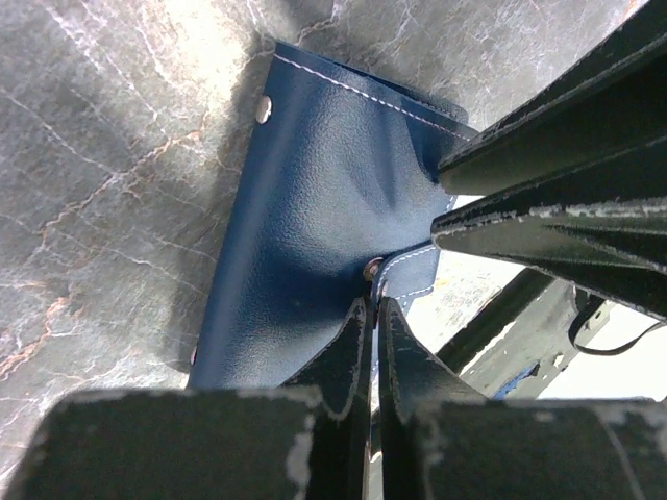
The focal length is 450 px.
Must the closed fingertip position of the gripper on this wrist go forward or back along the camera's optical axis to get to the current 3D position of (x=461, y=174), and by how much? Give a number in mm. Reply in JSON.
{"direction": "back", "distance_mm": 20}

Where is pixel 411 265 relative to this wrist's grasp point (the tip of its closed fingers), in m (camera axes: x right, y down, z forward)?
(0.012, -0.014, 0.004)

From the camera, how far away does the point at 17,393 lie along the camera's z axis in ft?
0.401

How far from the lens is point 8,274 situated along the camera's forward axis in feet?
0.353

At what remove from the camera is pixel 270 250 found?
0.408 feet

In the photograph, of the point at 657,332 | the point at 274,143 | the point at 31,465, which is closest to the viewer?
the point at 31,465

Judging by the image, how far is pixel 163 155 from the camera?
112 millimetres

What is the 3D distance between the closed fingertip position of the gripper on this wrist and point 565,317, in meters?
0.196

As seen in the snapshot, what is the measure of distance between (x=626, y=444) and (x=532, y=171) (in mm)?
104

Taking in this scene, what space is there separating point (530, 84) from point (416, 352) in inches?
4.90

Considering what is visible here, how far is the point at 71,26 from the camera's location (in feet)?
0.301

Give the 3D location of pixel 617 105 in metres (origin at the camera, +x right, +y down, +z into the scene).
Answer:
(0.063, -0.032, 0.093)

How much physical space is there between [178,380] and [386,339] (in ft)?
0.251

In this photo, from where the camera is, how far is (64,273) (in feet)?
0.373

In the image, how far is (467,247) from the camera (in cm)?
12.2

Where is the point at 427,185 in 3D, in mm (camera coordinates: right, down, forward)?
(30, -20, 139)

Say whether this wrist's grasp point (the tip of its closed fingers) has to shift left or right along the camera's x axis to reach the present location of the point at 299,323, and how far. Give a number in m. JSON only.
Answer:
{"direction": "left", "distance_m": 0.025}

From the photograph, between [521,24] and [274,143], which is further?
[521,24]

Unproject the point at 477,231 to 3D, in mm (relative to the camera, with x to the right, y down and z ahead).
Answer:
(37, -5, 112)

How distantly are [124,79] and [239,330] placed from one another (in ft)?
0.229

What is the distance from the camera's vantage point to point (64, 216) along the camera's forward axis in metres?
0.108

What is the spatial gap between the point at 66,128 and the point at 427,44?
97 mm

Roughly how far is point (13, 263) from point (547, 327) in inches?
10.71

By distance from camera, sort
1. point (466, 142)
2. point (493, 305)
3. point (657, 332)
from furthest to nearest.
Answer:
point (657, 332) > point (493, 305) > point (466, 142)

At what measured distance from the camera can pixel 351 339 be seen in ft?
0.342

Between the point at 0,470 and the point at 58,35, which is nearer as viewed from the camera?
the point at 58,35
